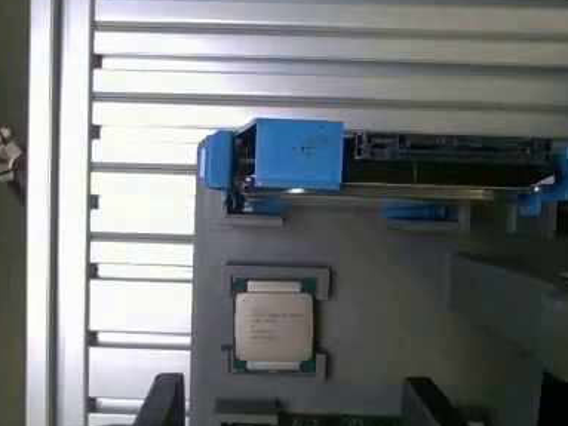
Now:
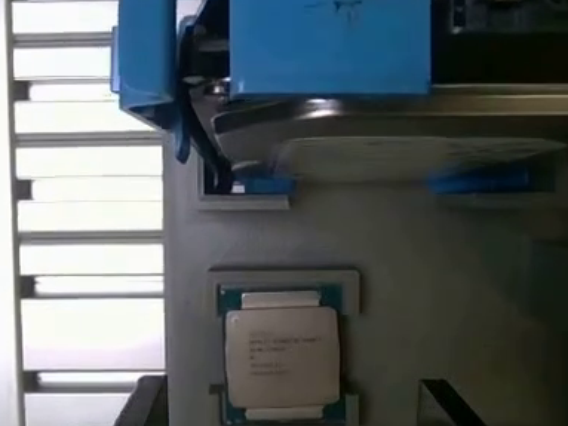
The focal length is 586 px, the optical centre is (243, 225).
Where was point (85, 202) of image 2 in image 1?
[138, 212]
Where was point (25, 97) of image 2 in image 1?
[98, 135]
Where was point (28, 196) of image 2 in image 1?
[97, 205]
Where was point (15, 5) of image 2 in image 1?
[95, 71]
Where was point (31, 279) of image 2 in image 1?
[96, 265]
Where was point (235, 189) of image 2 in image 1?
[245, 209]
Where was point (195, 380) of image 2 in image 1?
[212, 340]
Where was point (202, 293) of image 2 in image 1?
[220, 280]
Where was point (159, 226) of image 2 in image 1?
[191, 232]
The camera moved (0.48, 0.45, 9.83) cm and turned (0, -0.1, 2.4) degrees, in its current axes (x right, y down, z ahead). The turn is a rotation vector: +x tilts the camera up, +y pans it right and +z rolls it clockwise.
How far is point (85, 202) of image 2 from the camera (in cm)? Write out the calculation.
Match in image 1: (138, 212)
Lens distortion: small
Corrected for the turn = (138, 212) rotated by (0, 0.1, -2.4) degrees = (139, 216)
Shift in x = 139 - 85 = 54 px
Pixels from centre = 139 - 243 = -104 px
Depth = (focal length * move right - pixels from centre * move ahead) / shift = (586 * 0.48 - (-104) * 9.83) / 54 = (281.28 - (-1022.32)) / 54 = 1303.6 / 54 = 24.1 cm
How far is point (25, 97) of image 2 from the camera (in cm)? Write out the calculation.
Match in image 1: (98, 135)
Lens distortion: small
Corrected for the turn = (98, 135) rotated by (0, 0.1, -2.4) degrees = (95, 141)
Shift in x = 95 - 25 = 70 px
Pixels from centre = 95 - 243 = -148 px
Depth = (focal length * move right - pixels from centre * move ahead) / shift = (586 * 0.48 - (-148) * 9.83) / 70 = (281.28 - (-1454.84)) / 70 = 1736.12 / 70 = 24.8 cm
